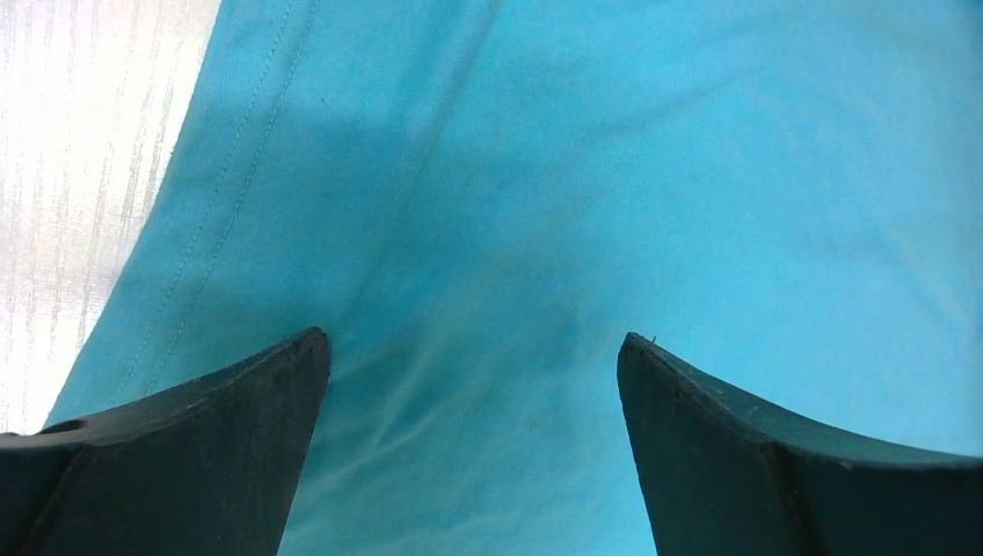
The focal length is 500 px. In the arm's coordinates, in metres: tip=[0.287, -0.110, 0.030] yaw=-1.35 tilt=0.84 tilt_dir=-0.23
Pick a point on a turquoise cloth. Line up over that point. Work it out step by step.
Turquoise cloth: at (486, 182)
Going straight down, the gripper lands at: (444, 324)
Offset right in the picture: about 0.014 m
Offset up in the picture: about 0.047 m
Picture right, in the arm's axes = (cos(yaw), sin(yaw)) = (cos(-1.35), sin(-1.35)) = (0.219, -0.976)
Picture up, in the arm's axes = (-sin(yaw), cos(yaw)) = (0.976, 0.219)
Move = offset right * picture right + offset up * picture up = 0.014 * (0.219, -0.976) + 0.047 * (0.976, 0.219) = (0.049, -0.003) m
Target = tip + move = (0.287, -0.110) + (0.049, -0.003) = (0.336, -0.113) m
Distance to move = sqrt(0.049^2 + (-0.003)^2) = 0.049 m
Lined up before the move (within 0.02 m)? 0.049 >= 0.02, so no
